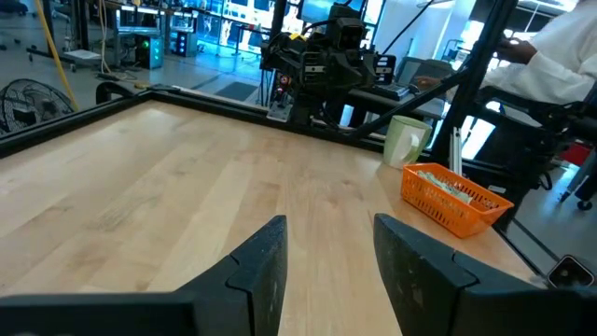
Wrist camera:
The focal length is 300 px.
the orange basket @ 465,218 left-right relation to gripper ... Right.
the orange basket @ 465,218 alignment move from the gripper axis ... Right: 23.0 cm, down: 16.2 cm.
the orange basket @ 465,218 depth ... 44.3 cm.
